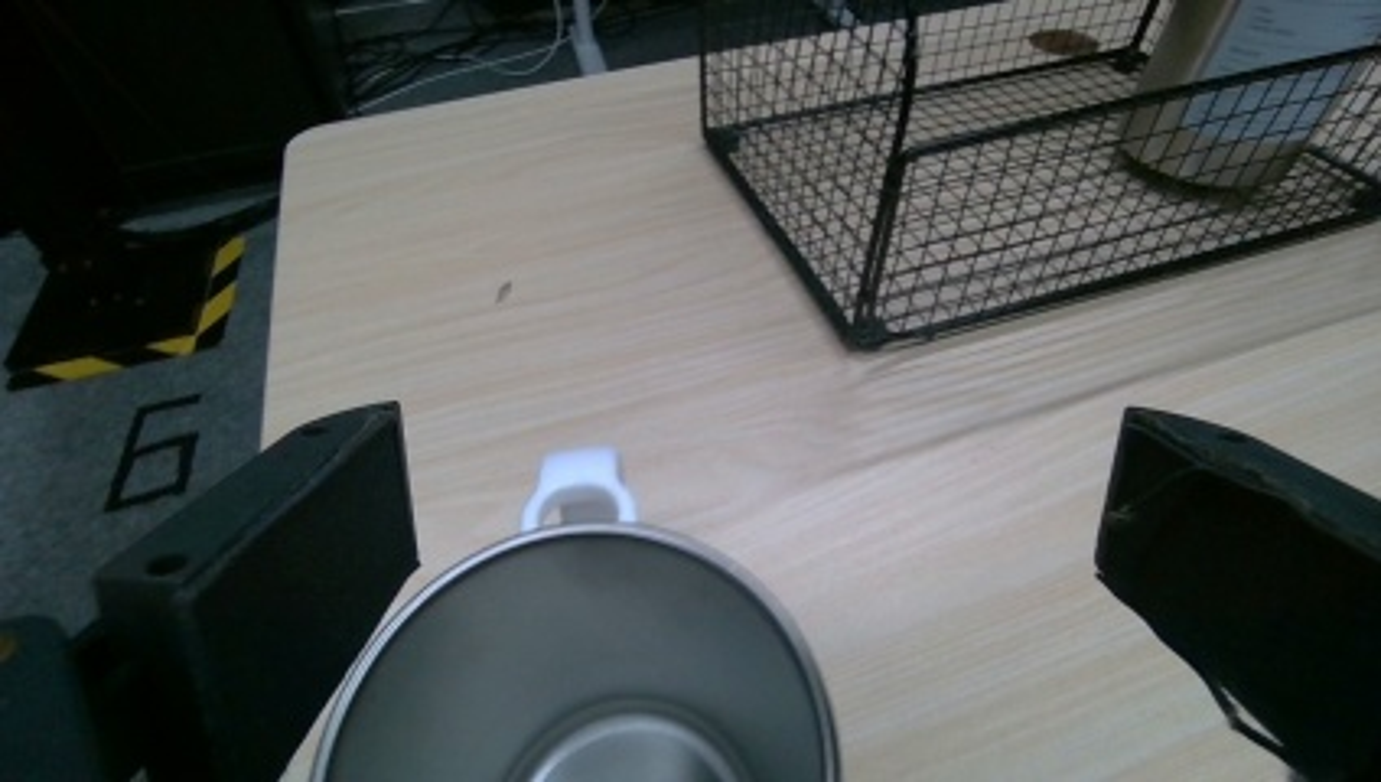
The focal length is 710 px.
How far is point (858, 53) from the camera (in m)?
0.524
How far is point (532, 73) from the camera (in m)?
1.899
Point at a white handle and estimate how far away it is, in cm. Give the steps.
Position in the image: (581, 490)
Opposite edges: (536, 491), (624, 485)
Size in pixels = sqrt((624 - 536)**2 + (491 - 485)**2) = 88 px
Physical size ~ 2.1 cm
Depth = focal length * physical size / size in pixels = 710 * 2.1 / 88 = 16.9 cm
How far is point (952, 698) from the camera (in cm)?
21.3
